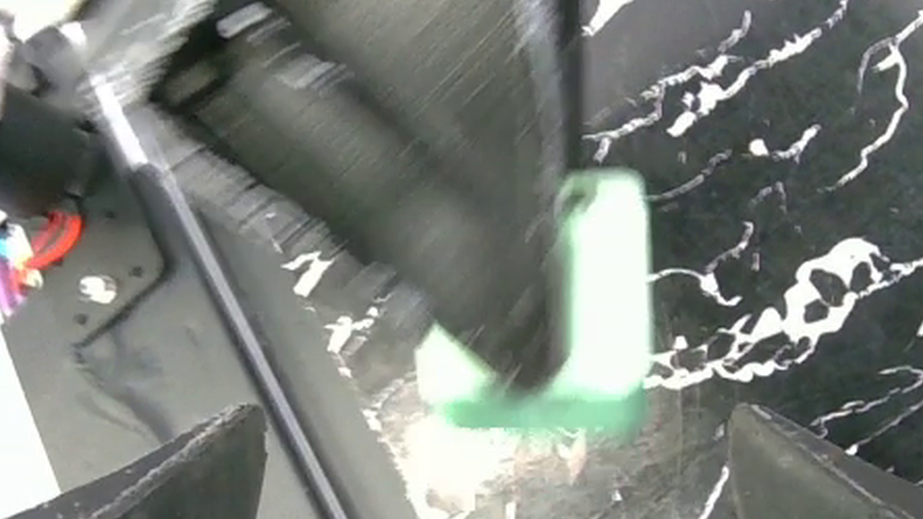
**Question:** fingertips to the mint-green cube at (590, 312) under 6.8 centimetres?
**Answer:** Yes.

